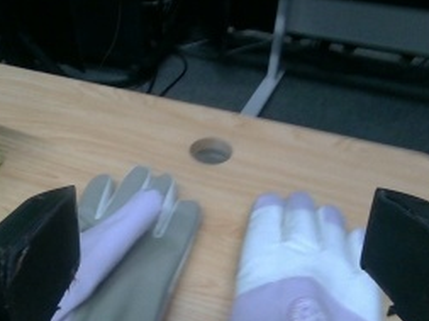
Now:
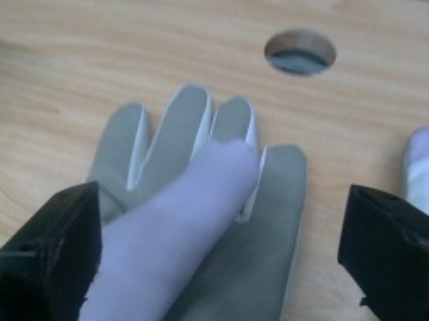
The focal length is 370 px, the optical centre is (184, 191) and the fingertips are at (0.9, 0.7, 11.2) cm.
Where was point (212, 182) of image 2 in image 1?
[137, 208]
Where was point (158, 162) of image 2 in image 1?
[115, 205]
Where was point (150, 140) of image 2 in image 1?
[111, 194]
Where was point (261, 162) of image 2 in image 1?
[174, 207]
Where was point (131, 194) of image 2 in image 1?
[97, 221]
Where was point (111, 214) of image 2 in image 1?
[84, 232]
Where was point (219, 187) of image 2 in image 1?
[140, 211]
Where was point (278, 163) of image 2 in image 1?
[184, 209]
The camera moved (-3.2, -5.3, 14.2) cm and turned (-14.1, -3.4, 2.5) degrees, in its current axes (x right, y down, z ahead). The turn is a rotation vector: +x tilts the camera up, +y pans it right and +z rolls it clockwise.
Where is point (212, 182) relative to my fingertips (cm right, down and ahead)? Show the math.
Same point in image 1: (137, 208)
Lens distortion: small
Without the rotation = (137, 208) rotated by (14.1, 3.4, -2.5) degrees = (157, 118)
Shift in y = 118 - 182 = -64 px
Pixels from centre = 118 - 191 = -73 px
Depth = (focal length · move down - pixels from centre · move ahead) / shift = (370 · (-5.3) - (-73) · 14.2) / (-64) = (-1961 - (-1036.6)) / (-64) = -924.4 / (-64) = 14.4 cm
Right of the camera = (x - centre x) · depth / focal length = (212 - 184) · 14.4 / 370 = 1.1 cm
Down from the camera = (y - centre y) · depth / focal length = (182 - 191) · 14.4 / 370 = -0.4 cm
From the fingertips = (right, down, depth) - fingertips = (1.1, -0.4, 14.4) - (0.9, 0.7, 11.2) = (0.2, -1.1, 3.2) cm
Between the fingers? no
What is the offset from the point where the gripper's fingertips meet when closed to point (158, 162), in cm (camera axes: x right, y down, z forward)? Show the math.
Same point in image 1: (115, 205)
Lens distortion: small
Without the rotation = (115, 205) rotated by (14.1, 3.4, -2.5) degrees = (135, 116)
Shift in y = 116 - 162 = -46 px
Pixels from centre = 116 - 191 = -75 px
Depth = (focal length · move down - pixels from centre · move ahead) / shift = (370 · (-5.3) - (-75) · 14.2) / (-46) = (-1961 - (-1065)) / (-46) = -896 / (-46) = 19.5 cm
Right of the camera = (x - centre x) · depth / focal length = (158 - 184) · 19.5 / 370 = -1.4 cm
Down from the camera = (y - centre y) · depth / focal length = (162 - 191) · 19.5 / 370 = -1.5 cm
From the fingertips = (right, down, depth) - fingertips = (-1.4, -1.5, 19.5) - (0.9, 0.7, 11.2) = (-2.3, -2.2, 8.3) cm
Between the fingers? no
